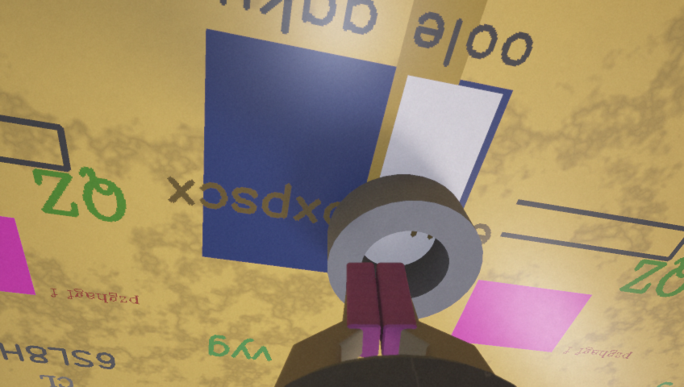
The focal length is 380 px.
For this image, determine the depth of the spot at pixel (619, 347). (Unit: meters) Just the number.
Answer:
0.192
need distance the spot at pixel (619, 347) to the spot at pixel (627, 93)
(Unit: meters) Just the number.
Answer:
0.137
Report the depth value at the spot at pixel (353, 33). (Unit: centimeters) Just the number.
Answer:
11.4
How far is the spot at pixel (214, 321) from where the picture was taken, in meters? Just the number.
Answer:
0.174
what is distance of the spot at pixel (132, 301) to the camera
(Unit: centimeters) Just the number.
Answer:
16.6
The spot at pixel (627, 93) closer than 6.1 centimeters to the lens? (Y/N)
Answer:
N.
